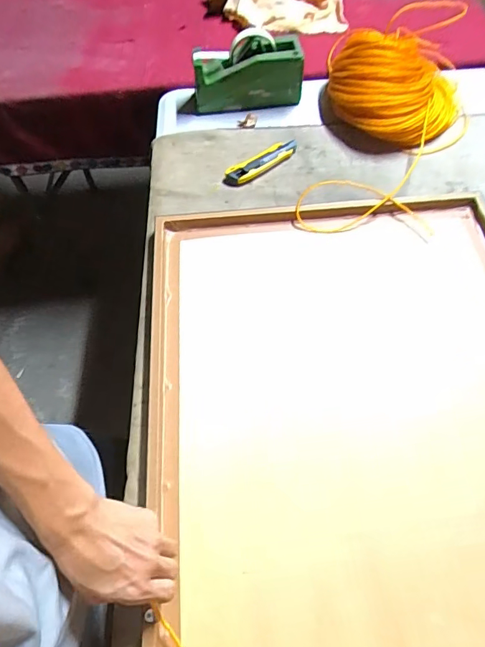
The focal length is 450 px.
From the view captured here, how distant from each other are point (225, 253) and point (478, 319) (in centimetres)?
40.0

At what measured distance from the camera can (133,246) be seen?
1890 mm

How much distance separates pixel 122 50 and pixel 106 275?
1048mm

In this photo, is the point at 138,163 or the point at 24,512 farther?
the point at 138,163

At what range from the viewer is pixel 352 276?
2.280ft

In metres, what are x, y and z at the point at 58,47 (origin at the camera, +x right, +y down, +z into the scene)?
(-0.442, -0.664, 1.075)

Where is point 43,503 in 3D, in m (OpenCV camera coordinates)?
(-0.159, 0.144, 0.357)

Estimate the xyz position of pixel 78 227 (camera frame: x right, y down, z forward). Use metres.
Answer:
(-0.675, -0.395, 1.839)

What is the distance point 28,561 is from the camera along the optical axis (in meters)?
0.350

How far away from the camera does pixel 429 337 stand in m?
0.675

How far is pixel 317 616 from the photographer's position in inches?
18.19

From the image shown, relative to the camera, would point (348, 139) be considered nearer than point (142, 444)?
No

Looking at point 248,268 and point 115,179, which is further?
point 115,179

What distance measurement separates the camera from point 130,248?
1896 millimetres

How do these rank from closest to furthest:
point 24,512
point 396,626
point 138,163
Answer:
point 24,512 < point 396,626 < point 138,163

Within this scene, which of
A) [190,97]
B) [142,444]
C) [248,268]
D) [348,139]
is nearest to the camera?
[142,444]

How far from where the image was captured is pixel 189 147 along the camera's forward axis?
829 mm

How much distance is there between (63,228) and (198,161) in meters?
1.217

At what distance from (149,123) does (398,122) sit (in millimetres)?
523

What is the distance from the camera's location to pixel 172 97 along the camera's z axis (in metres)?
0.938

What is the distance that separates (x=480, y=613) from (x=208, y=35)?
118.4cm

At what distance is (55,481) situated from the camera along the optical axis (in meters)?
0.363

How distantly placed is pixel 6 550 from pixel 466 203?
28.66 inches
